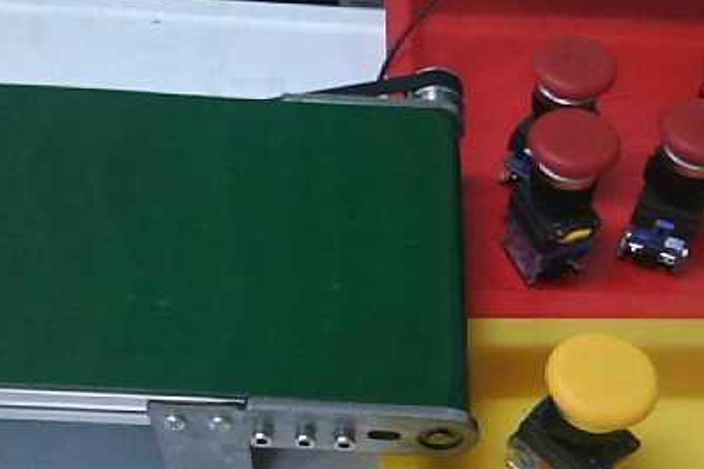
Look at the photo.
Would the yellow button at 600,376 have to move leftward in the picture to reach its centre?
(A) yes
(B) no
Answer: A
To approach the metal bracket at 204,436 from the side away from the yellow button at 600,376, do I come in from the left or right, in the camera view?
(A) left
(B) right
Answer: A
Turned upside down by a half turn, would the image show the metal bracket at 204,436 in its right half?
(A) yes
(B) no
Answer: A
